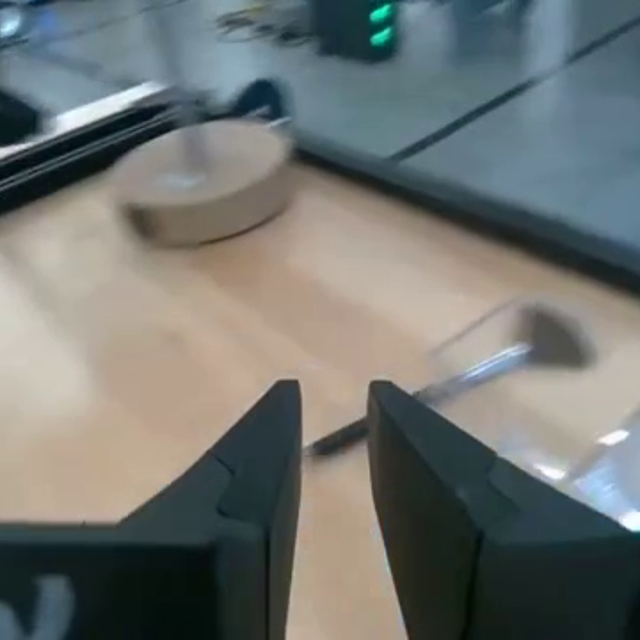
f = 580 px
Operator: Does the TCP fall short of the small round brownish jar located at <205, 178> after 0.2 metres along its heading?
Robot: Yes
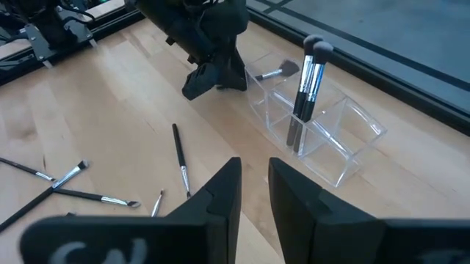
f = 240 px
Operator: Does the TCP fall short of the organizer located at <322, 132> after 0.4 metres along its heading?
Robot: No
